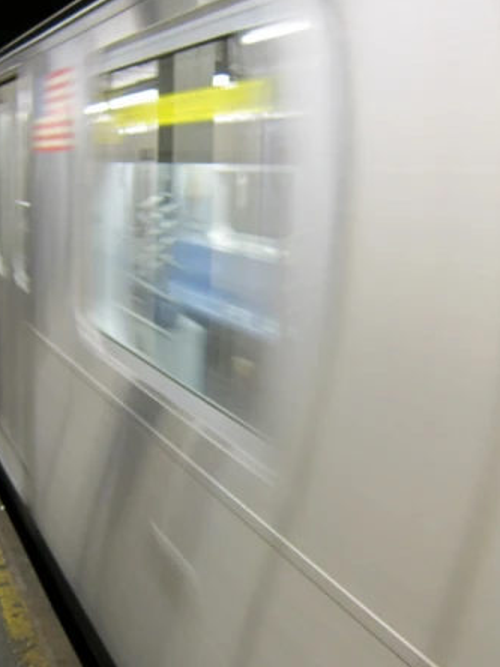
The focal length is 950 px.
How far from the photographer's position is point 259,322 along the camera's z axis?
6.22ft

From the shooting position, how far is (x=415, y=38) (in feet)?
4.45

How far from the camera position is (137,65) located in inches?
105

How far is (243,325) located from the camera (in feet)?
6.53

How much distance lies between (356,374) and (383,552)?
0.90 feet

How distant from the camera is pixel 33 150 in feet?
12.6

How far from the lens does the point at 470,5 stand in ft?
4.11

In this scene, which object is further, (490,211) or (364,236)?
(364,236)

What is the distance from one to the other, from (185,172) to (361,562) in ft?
4.05

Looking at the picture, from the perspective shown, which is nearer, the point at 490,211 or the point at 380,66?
the point at 490,211

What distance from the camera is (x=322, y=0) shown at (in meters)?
1.60

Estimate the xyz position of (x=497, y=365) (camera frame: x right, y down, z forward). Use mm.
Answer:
(307, 41, 1199)

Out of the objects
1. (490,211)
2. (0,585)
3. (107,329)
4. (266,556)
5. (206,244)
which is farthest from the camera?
(0,585)

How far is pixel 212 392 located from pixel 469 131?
42.7 inches

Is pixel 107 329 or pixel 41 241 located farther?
pixel 41 241

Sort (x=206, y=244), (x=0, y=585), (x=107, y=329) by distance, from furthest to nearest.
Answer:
(x=0, y=585), (x=107, y=329), (x=206, y=244)

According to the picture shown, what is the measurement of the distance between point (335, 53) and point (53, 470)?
2.42 meters

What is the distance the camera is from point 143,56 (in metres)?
2.54

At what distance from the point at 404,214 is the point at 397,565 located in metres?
0.51

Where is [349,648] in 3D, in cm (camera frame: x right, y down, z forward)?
(16, 50, 151)

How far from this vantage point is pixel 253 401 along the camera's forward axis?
1909 mm

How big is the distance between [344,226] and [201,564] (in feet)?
3.09

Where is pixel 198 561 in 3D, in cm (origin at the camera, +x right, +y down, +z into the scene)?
(-12, 52, 214)
